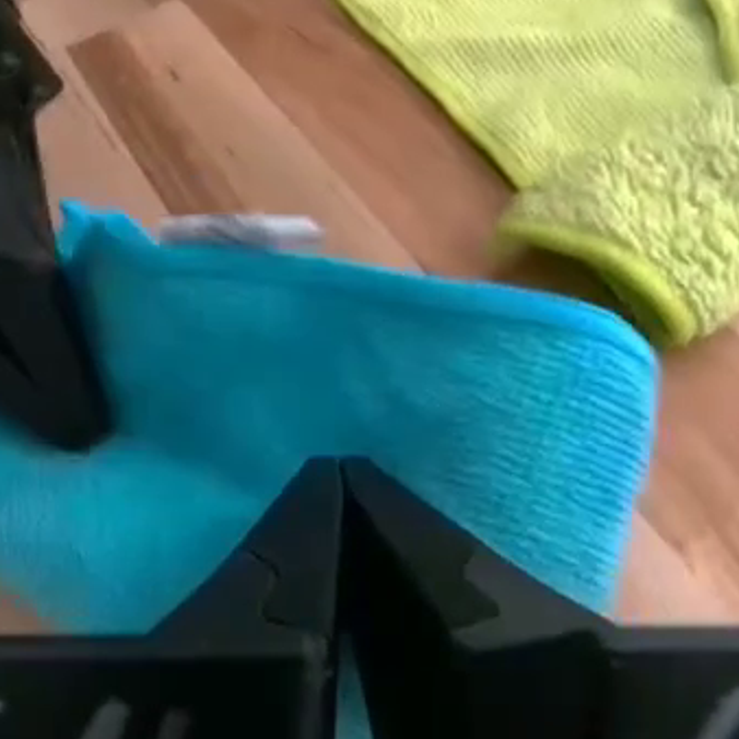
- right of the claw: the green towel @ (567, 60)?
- yes
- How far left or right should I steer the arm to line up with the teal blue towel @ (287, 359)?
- Looks like 0.008 m left.
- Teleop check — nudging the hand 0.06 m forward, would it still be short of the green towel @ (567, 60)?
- yes
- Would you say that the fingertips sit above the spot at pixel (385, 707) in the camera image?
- Yes.
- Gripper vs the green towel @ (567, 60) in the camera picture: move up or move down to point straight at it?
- In the picture, up.
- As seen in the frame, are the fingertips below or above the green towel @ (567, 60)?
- In the frame, the fingertips are below the green towel @ (567, 60).
